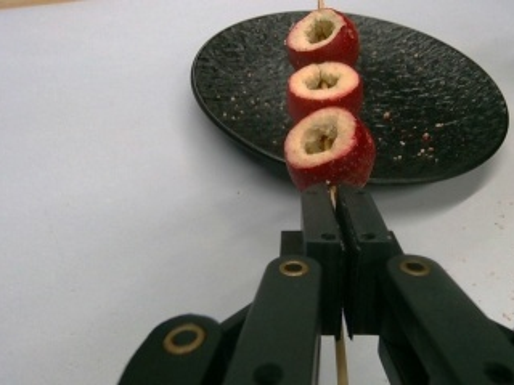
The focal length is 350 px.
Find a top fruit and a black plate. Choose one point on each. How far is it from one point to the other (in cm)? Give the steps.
Top fruit: at (322, 39), depth ≈ 15.3 cm
Black plate: at (434, 109), depth ≈ 23.7 cm
Difference across the image ≈ 8.4 cm
Depth difference = 23.7 − 15.3 = 8.4 cm
Total distance = √(difference across the image² + depth difference²) = √(8.4² + 8.4²) = 11.9 cm
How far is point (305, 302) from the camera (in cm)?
6.1
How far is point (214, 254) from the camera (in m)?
0.16
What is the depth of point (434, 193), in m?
0.20
